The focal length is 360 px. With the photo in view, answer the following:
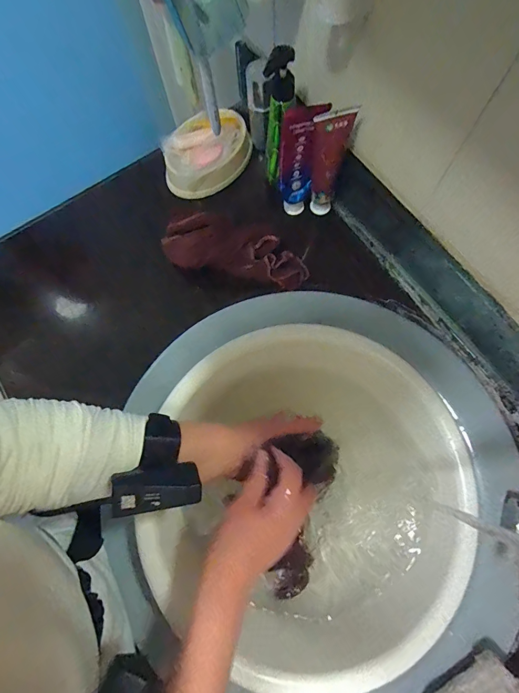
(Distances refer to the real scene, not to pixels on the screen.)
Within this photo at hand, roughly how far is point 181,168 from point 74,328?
0.817 metres

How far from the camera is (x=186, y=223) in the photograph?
18.97 inches

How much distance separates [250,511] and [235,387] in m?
0.170

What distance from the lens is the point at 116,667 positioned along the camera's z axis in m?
0.259

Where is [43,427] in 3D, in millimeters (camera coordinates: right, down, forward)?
(-165, 62, 271)

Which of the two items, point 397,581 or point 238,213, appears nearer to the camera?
point 397,581

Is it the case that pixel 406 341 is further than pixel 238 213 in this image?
No

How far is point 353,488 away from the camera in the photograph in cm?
46.4

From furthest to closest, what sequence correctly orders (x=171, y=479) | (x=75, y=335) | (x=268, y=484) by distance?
(x=75, y=335) → (x=268, y=484) → (x=171, y=479)

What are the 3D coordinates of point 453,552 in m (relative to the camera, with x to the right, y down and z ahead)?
(0.218, 0.232, 0.400)

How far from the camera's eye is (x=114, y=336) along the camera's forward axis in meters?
1.236

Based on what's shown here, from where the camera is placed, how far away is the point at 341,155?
0.433 meters

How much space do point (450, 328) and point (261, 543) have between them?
366 mm

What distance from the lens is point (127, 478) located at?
0.949ft

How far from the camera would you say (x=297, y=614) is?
1.389 feet

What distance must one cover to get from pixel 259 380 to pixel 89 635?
0.289 m

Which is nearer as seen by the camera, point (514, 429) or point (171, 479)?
point (171, 479)

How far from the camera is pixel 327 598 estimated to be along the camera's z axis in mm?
429

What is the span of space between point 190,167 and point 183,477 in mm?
441

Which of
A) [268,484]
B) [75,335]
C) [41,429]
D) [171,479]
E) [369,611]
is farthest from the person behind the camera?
[75,335]

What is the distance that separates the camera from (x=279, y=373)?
1.505ft

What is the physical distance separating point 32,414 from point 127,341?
104.8cm

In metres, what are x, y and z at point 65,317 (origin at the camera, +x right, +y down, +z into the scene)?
(-0.607, -0.091, 1.110)
